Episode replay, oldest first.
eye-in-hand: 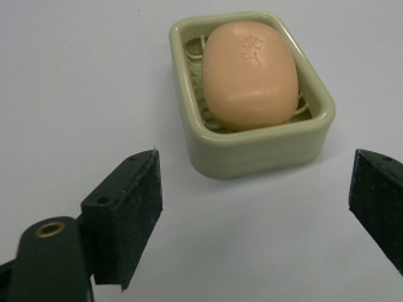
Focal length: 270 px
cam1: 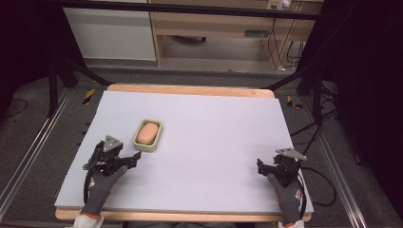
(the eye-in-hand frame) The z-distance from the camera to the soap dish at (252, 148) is 14.2 cm.
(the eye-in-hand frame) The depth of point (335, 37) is 23.6 cm.
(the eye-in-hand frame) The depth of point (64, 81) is 21.9 cm.
